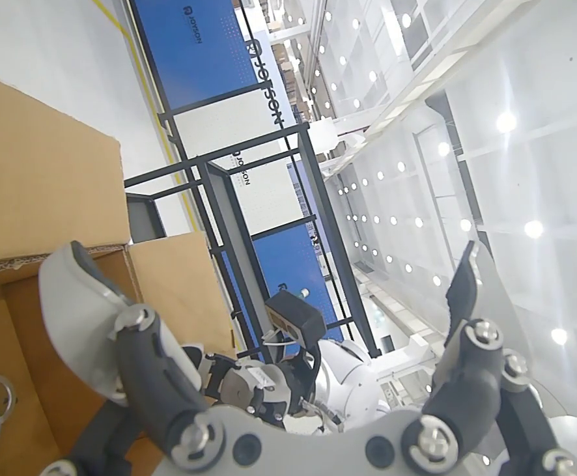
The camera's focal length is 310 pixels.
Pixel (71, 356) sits 81 mm from the camera.
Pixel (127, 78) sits 2602 mm from the camera.
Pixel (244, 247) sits 1187 mm from the camera.
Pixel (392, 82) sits 4907 mm from the camera.
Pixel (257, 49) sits 3049 mm from the camera.
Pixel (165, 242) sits 413 mm from the camera.
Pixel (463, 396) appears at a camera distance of 62 mm.
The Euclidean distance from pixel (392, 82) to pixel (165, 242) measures 5500 mm.
